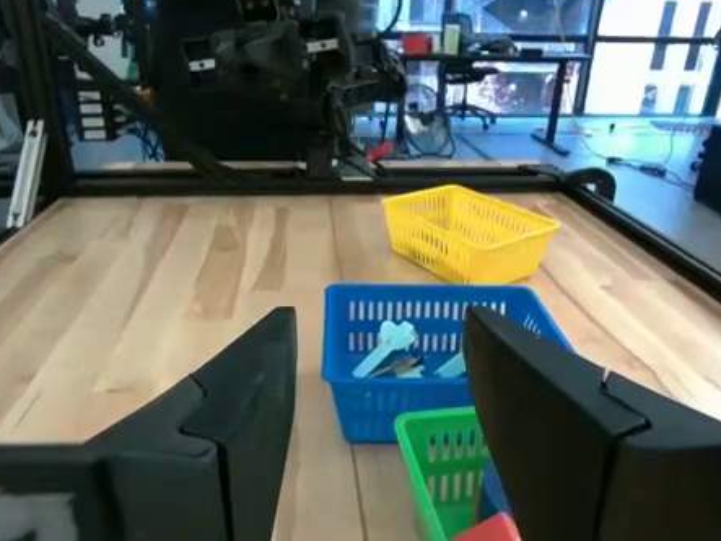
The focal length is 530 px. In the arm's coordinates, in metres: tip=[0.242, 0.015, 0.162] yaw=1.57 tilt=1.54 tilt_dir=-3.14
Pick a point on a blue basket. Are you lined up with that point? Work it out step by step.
Blue basket: pixel (371, 400)
Going straight down, the gripper lands: below the picture
Offset right in the picture: about 0.002 m
Offset up in the picture: about 0.153 m
Picture right, in the arm's axes = (cos(yaw), sin(yaw)) = (cos(1.57), sin(1.57)) = (0.001, 1.000)
Picture up, in the arm's axes = (-sin(yaw), cos(yaw)) = (-1.000, 0.001)
Move = offset right * picture right + offset up * picture up = 0.002 * (0.001, 1.000) + 0.153 * (-1.000, 0.001) = (-0.153, 0.002) m
Target = tip + move = (0.242, 0.015) + (-0.153, 0.002) = (0.089, 0.017) m
Distance to move = sqrt((-0.153)^2 + 0.002^2) = 0.153 m
Lined up (within 0.02 m)? 0.153 >= 0.02, so no
